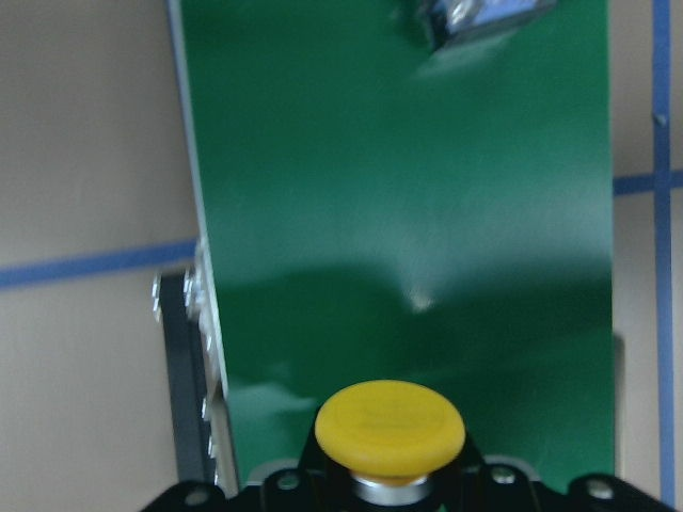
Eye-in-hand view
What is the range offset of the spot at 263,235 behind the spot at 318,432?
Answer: The gap is 30 millimeters.
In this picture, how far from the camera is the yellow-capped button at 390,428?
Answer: I'd estimate 139 millimeters.
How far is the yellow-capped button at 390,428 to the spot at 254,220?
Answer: Around 80 millimeters, point to point.
